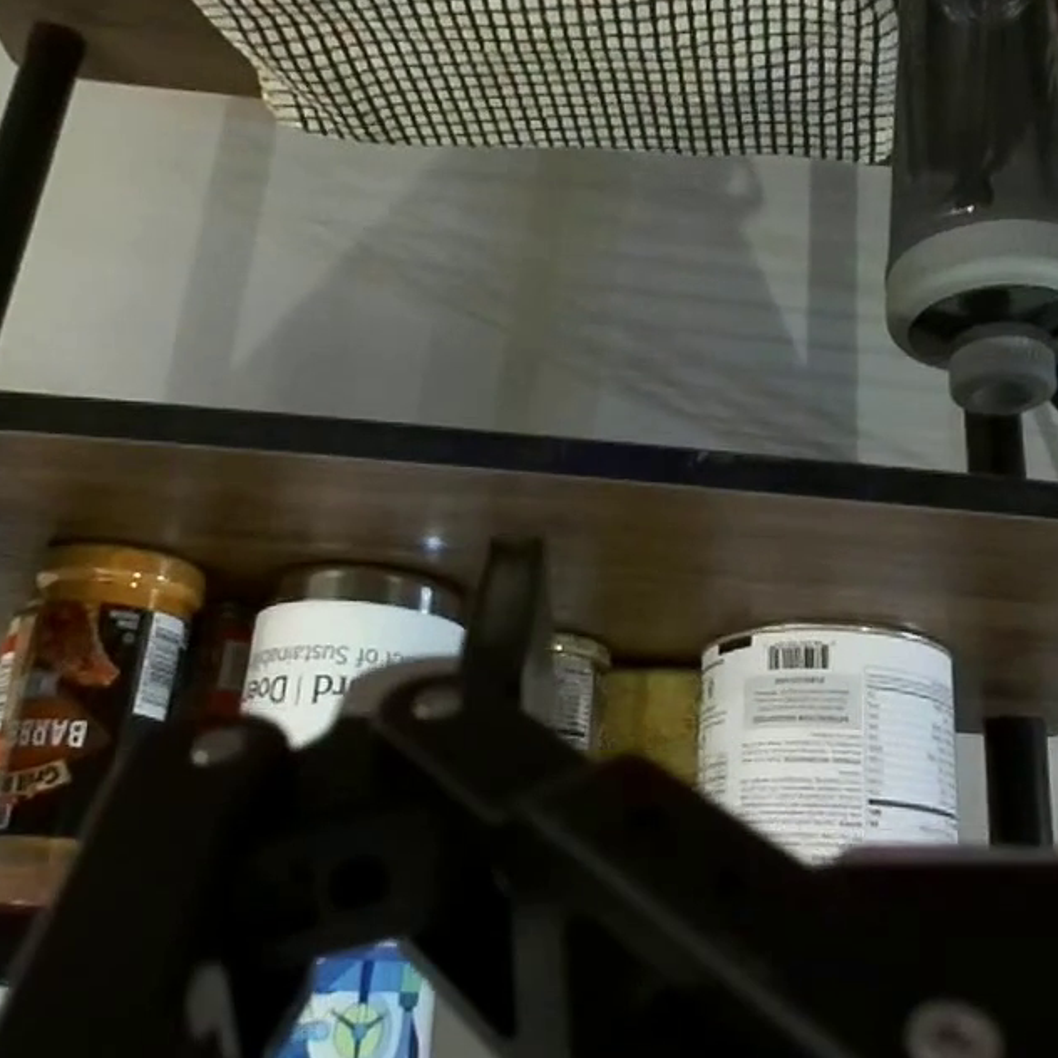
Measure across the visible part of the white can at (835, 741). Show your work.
Physical size ~ 9.7 cm
Edges: (699, 746), (955, 738)
Size in pixels = sqrt((955 - 699)**2 + (746 - 738)**2) = 256 px
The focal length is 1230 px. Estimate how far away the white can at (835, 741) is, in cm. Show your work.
Depth = focal length * physical size / size in pixels = 1230 * 9.7 / 256 = 46.6 cm
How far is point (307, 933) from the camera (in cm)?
11.1
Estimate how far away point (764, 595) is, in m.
0.437
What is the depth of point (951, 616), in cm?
45.3
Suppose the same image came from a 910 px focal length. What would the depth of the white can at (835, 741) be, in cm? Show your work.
Depth = focal length * physical size / size in pixels = 910 * 9.7 / 256 = 34.5 cm
